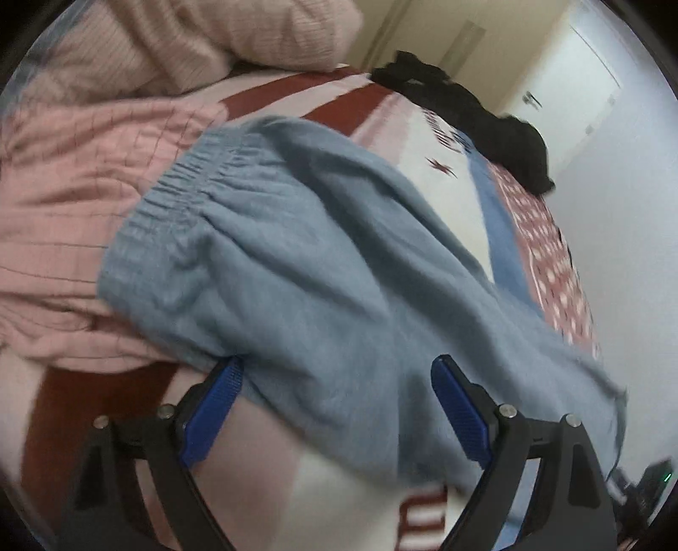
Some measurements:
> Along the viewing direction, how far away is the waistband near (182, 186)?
The depth is 11.2 cm.
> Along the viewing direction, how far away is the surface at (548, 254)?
The depth is 38.4 cm.
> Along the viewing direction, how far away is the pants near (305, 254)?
The depth is 11.6 cm.
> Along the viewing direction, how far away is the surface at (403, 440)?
The depth is 11.8 cm.
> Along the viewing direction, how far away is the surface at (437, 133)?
The depth is 48.4 cm.
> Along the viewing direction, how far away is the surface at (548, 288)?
The depth is 30.1 cm.
